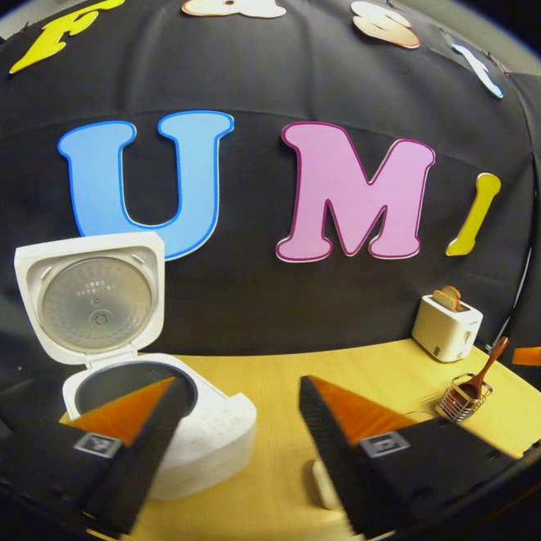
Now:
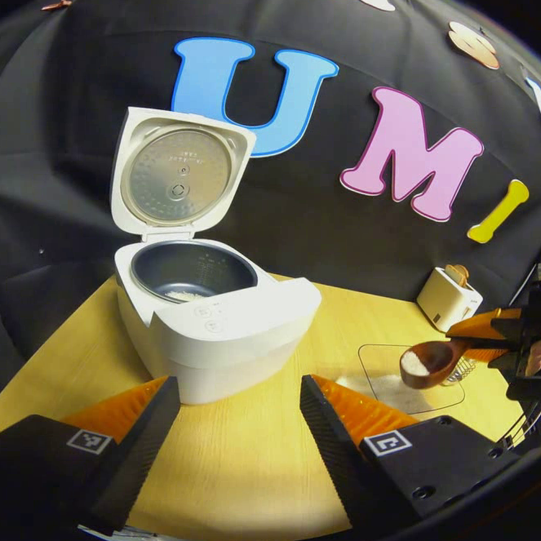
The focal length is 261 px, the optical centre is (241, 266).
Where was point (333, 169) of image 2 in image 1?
[266, 244]
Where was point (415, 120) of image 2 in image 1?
[344, 151]
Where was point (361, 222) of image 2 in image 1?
[322, 284]
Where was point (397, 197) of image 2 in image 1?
[350, 250]
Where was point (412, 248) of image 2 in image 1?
[388, 289]
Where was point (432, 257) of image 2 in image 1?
[415, 288]
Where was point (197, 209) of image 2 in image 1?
[131, 328]
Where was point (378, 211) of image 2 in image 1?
[335, 270]
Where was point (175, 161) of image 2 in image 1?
[83, 295]
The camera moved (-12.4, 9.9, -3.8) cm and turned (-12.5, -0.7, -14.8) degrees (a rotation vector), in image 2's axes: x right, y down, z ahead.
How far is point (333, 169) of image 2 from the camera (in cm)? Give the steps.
Match in image 1: (266, 244)
Lens distortion: too large to triangulate
Depth ≈ 51.0 cm
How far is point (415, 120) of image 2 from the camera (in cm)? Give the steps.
Match in image 1: (344, 151)
Lens distortion: too large to triangulate
Depth ≈ 39.2 cm
